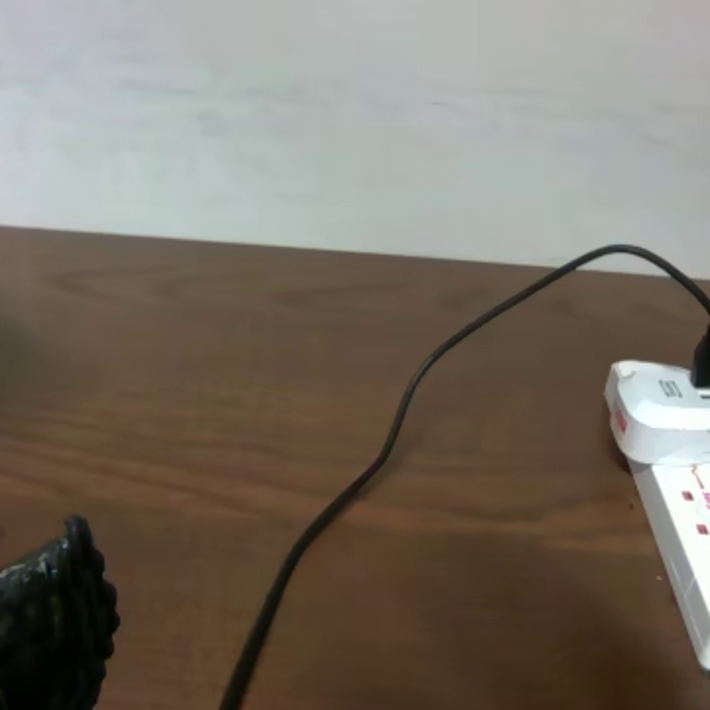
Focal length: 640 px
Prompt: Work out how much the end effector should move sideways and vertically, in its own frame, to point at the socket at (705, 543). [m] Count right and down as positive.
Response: [0.132, 0.128]

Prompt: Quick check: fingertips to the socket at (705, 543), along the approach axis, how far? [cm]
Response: 15.7

